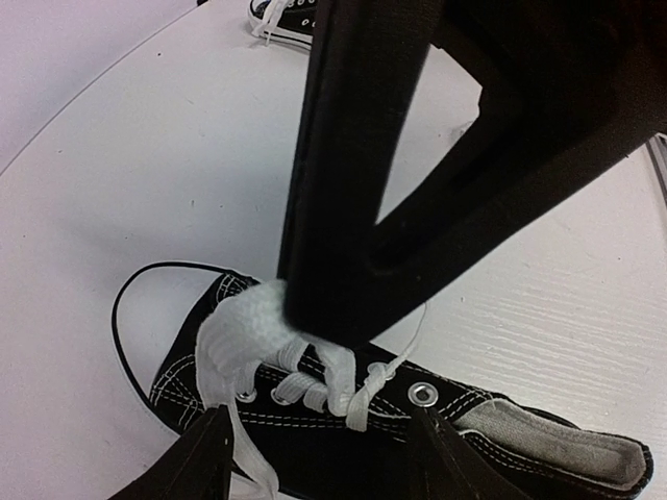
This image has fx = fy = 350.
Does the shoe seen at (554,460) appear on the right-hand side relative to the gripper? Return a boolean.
True

